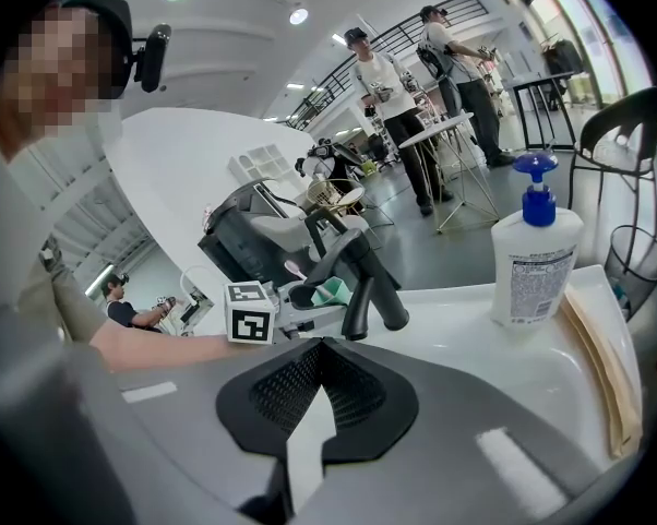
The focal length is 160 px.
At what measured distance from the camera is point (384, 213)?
73.52 inches

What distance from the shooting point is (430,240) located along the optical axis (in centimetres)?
109.1

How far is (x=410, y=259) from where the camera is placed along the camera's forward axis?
3.596ft

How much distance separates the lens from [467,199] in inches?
44.45

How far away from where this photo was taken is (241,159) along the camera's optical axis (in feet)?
7.301

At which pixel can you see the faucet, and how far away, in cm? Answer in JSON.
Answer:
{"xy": [361, 276], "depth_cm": 21.0}

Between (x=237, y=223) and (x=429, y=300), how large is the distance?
4.023 ft

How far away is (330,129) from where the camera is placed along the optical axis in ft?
14.826

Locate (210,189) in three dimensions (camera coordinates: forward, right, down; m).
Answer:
(1.985, -1.728, -1.068)

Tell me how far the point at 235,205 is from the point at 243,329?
1.101 metres

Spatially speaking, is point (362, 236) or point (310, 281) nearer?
point (310, 281)

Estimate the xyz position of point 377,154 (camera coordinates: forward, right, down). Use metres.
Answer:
(4.065, 1.375, -3.038)

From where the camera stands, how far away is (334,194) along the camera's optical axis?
178.2cm

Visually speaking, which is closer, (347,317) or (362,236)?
(347,317)

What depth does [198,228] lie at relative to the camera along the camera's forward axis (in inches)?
71.31

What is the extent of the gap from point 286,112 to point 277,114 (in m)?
0.293

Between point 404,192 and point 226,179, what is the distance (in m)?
2.660

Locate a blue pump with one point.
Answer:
[539,207]

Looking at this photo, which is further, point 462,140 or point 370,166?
point 370,166
